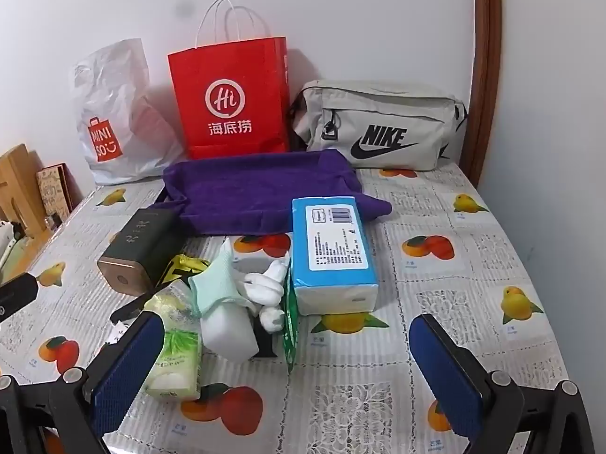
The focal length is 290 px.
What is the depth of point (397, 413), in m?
0.220
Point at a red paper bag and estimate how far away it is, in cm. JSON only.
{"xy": [230, 87], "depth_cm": 52.1}
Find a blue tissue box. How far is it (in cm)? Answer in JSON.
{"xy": [334, 277], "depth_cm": 29.4}
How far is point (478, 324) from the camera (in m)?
0.284
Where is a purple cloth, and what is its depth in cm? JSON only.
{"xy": [235, 195], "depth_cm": 52.7}
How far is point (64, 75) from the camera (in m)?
0.580
